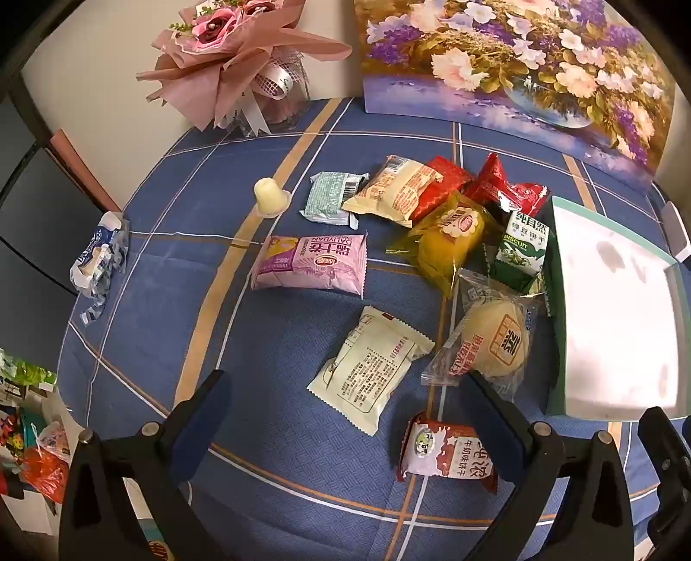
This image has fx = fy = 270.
Taking depth into account, the pink pack seen at x=311, y=266 and the green biscuit pack seen at x=523, y=248 are 17.7 centimeters apart.
Taking depth into account, the brown-and-white biscuit pack seen at x=449, y=453 and the cream pack seen at x=372, y=371 are 8.3 centimeters apart.
Taking depth into account, the yellow pack seen at x=445, y=237 and point x=300, y=113 are 39.1 centimeters apart.
Taking depth into account, the jelly cup seen at x=269, y=195 and the blue checked tablecloth seen at x=268, y=436 are 24.8 centimeters apart.
Taking depth into account, point x=127, y=358 and point x=287, y=275 are 25.1 centimeters apart.
Taking depth into account, point x=502, y=311 and point x=308, y=508 are 21.5 centimeters apart.
Point x=372, y=258 appears at a camera distance of 25.0 centimeters.
